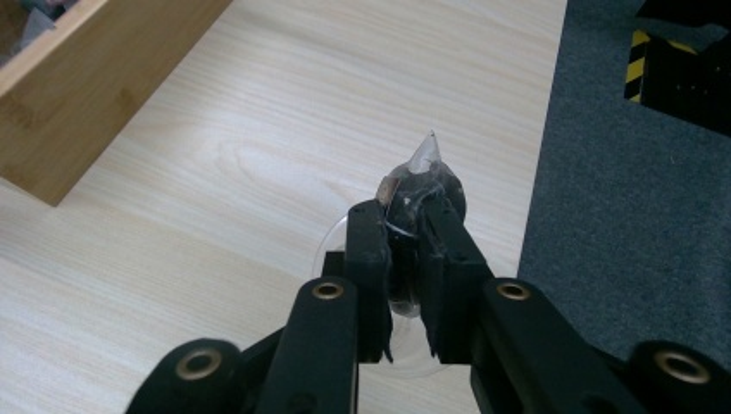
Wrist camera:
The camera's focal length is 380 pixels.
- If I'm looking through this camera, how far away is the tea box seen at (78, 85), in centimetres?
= 22.3
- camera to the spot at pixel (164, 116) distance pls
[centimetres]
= 27.7
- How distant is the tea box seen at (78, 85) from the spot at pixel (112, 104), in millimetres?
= 30
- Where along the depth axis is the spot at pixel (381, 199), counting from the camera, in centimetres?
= 12.6
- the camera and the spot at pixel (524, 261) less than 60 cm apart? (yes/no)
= No
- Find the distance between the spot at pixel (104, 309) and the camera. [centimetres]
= 21.9
